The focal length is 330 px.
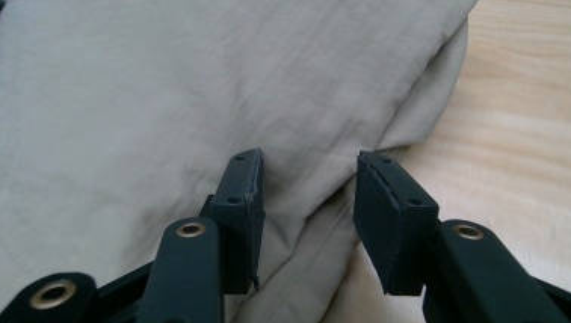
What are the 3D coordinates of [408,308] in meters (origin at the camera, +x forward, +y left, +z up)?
(0.102, -0.039, -0.046)

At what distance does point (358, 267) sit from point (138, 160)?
3.17 inches

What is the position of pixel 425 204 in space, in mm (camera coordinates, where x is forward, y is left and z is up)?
(69, -29, -9)

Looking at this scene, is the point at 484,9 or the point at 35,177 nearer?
the point at 35,177

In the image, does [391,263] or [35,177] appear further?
[35,177]

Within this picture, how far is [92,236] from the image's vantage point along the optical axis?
4.03 inches

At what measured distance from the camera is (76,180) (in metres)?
0.12

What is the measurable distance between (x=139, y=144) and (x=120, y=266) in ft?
0.14

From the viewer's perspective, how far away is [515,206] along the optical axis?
118 mm

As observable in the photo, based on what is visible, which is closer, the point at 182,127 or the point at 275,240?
the point at 275,240

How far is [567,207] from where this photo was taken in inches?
4.55

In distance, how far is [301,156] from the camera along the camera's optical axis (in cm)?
10.6

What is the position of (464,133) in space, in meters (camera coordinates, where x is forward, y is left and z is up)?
(0.138, -0.075, 0.012)

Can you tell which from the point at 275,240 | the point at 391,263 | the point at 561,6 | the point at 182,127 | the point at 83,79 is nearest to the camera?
the point at 391,263

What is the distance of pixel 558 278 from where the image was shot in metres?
0.10

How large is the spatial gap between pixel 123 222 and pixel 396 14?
120 millimetres

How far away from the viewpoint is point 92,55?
147mm

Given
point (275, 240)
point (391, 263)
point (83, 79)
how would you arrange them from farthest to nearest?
point (83, 79) → point (275, 240) → point (391, 263)

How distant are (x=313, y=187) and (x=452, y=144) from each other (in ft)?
0.23

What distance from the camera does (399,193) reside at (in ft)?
0.24

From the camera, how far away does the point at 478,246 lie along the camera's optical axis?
0.06 metres

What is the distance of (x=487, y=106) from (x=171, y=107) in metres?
0.13

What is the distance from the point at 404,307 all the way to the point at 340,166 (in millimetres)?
49
